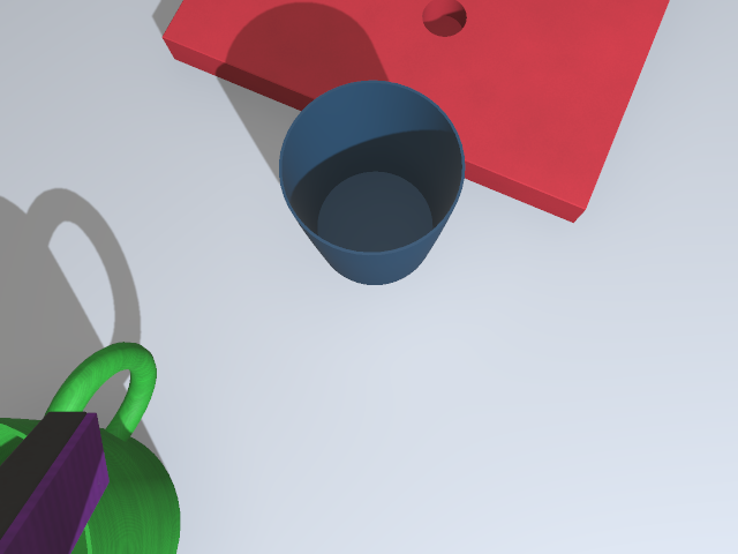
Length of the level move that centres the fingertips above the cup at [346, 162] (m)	0.093
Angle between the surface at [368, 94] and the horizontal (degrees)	87
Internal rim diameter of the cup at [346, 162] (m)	0.064
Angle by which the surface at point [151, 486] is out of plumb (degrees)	3
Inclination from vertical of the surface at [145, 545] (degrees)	2
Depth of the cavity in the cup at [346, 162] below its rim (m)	0.072
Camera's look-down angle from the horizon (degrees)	77
